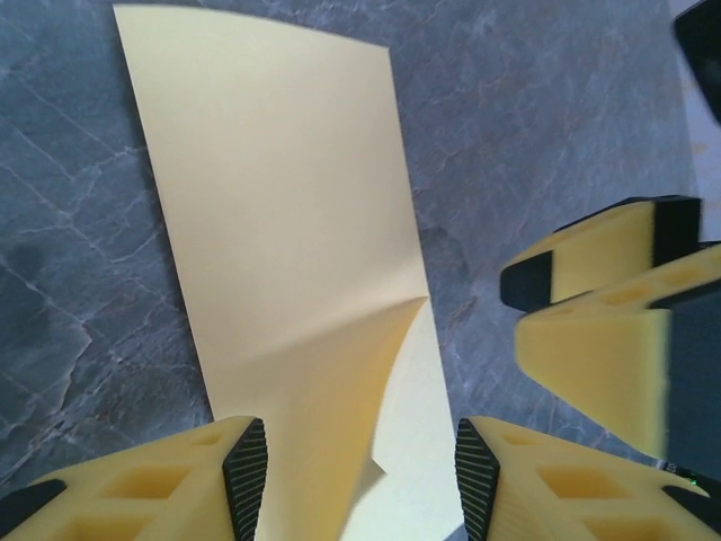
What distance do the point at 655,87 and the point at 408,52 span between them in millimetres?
330

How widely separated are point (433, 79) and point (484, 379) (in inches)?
5.16

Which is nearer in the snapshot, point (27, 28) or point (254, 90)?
point (27, 28)

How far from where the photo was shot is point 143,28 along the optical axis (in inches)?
4.29

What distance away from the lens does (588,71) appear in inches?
11.41

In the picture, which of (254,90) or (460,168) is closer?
(254,90)

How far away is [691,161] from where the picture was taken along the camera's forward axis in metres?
0.458

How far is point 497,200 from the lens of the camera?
21.1cm

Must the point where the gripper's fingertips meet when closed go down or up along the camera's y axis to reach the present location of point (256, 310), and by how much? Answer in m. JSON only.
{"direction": "up", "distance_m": 0.024}

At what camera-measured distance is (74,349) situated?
9.7 centimetres

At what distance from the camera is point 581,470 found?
2.73 inches

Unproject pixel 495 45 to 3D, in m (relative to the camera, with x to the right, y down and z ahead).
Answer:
(0.069, -0.111, 0.216)

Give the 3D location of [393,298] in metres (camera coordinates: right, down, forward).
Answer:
(0.014, 0.010, 0.162)

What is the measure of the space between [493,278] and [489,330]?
0.024 metres

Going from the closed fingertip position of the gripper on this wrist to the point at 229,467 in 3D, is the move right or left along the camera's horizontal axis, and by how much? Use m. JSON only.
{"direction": "left", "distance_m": 0.022}

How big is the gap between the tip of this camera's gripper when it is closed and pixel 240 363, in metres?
0.045

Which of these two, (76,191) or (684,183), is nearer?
(76,191)

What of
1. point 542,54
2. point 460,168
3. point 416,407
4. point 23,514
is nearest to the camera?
point 23,514

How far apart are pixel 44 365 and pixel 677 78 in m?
0.555

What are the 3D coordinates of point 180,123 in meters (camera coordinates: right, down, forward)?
(-0.045, -0.038, 0.114)

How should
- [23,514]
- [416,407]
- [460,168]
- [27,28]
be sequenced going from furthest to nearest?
[460,168], [416,407], [27,28], [23,514]

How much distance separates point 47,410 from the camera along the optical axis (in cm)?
9.3

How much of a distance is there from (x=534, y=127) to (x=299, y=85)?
0.152m

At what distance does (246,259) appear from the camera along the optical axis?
125 millimetres

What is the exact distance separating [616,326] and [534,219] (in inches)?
5.74

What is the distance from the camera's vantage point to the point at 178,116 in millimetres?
114

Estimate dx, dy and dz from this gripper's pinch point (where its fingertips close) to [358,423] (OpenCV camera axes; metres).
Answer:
(0.000, 0.016, 0.055)
